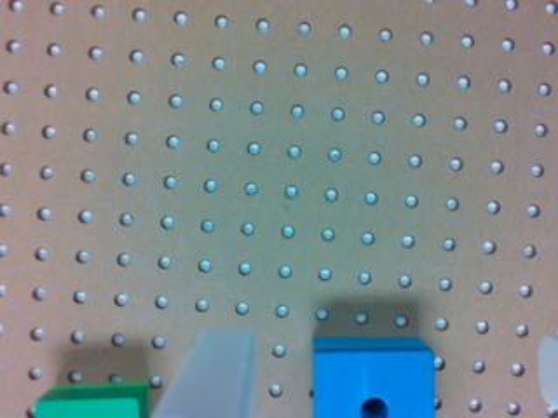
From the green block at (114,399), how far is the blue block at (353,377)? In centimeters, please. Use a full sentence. The vector from the green block at (114,399) to the blue block at (353,377) has a length of 13.6 centimeters.
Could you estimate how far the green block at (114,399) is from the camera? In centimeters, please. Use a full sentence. The camera depth at the green block at (114,399) is 30.5 centimeters.
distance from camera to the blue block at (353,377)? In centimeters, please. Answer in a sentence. The distance between the camera and the blue block at (353,377) comes out to 30.4 centimeters.
